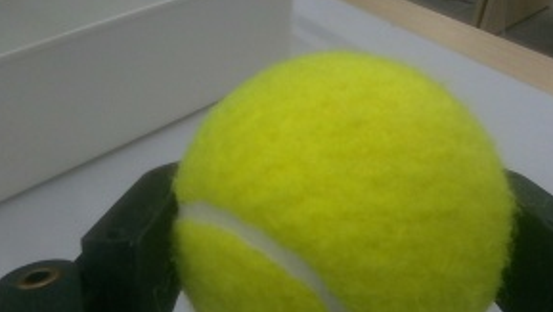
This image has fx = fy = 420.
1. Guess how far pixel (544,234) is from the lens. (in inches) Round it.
3 in
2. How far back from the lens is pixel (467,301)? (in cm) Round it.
7 cm
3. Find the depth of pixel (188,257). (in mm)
75 mm
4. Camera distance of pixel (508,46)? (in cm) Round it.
43 cm
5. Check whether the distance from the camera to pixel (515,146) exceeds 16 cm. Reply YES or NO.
YES
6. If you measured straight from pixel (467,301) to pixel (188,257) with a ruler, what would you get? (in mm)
49 mm
